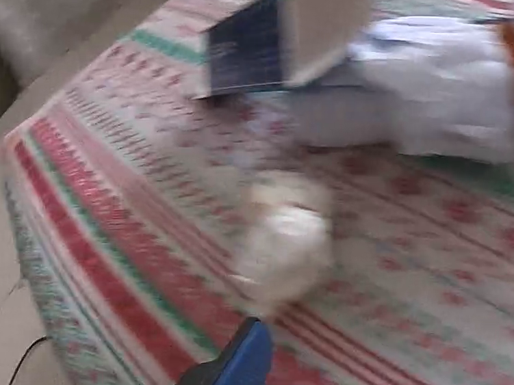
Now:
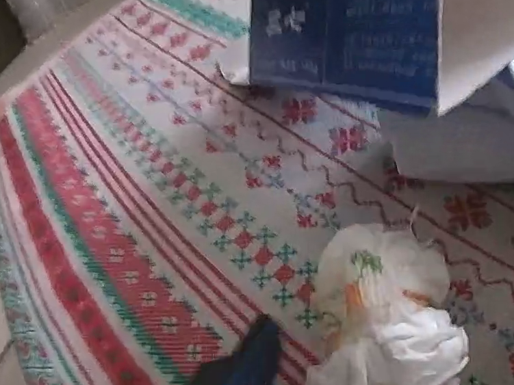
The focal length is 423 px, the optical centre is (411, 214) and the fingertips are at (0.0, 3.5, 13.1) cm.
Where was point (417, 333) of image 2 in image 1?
[289, 218]
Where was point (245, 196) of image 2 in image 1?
[206, 173]
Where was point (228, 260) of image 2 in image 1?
[196, 215]
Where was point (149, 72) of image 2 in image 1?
[137, 97]
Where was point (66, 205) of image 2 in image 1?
[80, 196]
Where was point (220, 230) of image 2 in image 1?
[190, 197]
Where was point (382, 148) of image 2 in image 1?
[302, 131]
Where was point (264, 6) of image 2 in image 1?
[214, 39]
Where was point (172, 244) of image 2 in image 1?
[158, 210]
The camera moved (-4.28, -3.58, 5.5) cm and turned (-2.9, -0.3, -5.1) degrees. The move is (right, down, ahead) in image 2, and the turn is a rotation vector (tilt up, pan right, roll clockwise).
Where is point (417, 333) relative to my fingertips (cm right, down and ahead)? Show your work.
In image 1: (289, 218)
Lens distortion: small
With the camera's turn undone = (289, 218) rotated by (2.9, 0.3, 5.1) degrees = (292, 186)
Shift in y = 186 − 333 = -147 px
Pixels from centre = 186 − 214 = -28 px
Depth = (focal length × move down − pixels from centre × move ahead) ÷ shift = (423 × (-3.58) − (-28) × 5.5) ÷ (-147) = (-1514.34 − (-154)) ÷ (-147) = -1360.34 ÷ (-147) = 9.3 cm
Right of the camera = (x − centre x) × depth ÷ focal length = (417 − 411) × 9.3 ÷ 423 = 0.1 cm
Down from the camera = (y − centre y) × depth ÷ focal length = (333 − 214) × 9.3 ÷ 423 = 2.6 cm
From the fingertips = (right, down, depth) − fingertips = (0.1, 2.6, 9.3) − (0.0, 3.5, 13.1) = (0.1, -0.9, -3.8) cm
Between the fingers? maybe
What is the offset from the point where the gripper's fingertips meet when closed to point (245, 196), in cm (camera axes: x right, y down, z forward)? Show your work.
In image 1: (206, 173)
Lens distortion: too large to triangulate
Depth by eye ≈ 15.5 cm
Right of the camera ≈ -6.5 cm
Down from the camera ≈ -0.7 cm
From the fingertips = (right, down, depth) − fingertips = (-6.5, -0.7, 15.5) − (0.0, 3.5, 13.1) = (-6.5, -4.2, 2.4) cm
Between the fingers? no
